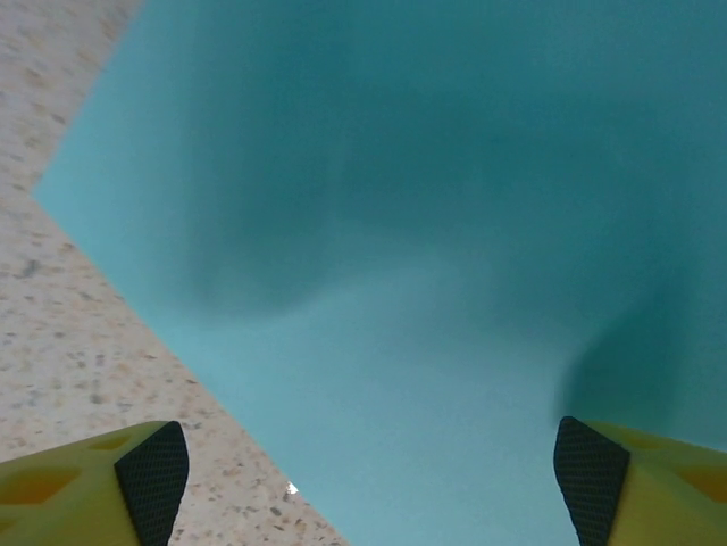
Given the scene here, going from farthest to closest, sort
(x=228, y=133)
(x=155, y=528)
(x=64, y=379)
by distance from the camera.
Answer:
(x=64, y=379) > (x=228, y=133) > (x=155, y=528)

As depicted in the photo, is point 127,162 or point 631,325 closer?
point 631,325

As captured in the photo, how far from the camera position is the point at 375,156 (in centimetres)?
9.7

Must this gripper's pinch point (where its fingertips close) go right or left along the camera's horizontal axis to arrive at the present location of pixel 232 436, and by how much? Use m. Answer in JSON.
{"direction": "left", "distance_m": 0.040}

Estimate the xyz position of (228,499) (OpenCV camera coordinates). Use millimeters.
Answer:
(-41, 67, 134)

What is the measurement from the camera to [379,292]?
0.343ft

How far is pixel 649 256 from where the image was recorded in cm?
8.7

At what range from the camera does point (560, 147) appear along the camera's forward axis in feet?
0.285

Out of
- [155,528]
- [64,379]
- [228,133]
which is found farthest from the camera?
[64,379]

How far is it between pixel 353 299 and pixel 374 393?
2.5cm

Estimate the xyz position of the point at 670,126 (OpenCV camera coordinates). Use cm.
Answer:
(5.6, -2.8, 8.1)

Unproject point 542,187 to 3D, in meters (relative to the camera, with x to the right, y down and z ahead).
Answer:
(0.036, -0.018, 0.090)

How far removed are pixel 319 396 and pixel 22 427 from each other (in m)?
0.114

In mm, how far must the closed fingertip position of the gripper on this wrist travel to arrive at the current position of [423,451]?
25

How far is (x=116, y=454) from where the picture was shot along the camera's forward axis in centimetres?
7.4

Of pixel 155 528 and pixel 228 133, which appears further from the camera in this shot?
pixel 228 133

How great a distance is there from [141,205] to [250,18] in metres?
0.054

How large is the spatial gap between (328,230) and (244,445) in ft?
0.224

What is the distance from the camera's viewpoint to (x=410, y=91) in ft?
0.301

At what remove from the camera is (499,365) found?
101 mm

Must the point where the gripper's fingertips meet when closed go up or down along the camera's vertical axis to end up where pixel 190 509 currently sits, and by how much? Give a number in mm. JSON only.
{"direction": "down", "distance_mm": 39}

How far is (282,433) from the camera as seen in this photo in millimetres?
122

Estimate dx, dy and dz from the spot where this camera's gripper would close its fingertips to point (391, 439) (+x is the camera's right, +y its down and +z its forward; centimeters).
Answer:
(0.5, 0.7, 2.1)

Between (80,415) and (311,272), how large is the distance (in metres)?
0.098

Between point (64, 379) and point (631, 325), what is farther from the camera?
point (64, 379)

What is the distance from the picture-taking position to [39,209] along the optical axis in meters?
0.126

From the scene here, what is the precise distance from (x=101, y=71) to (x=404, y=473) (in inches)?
5.03
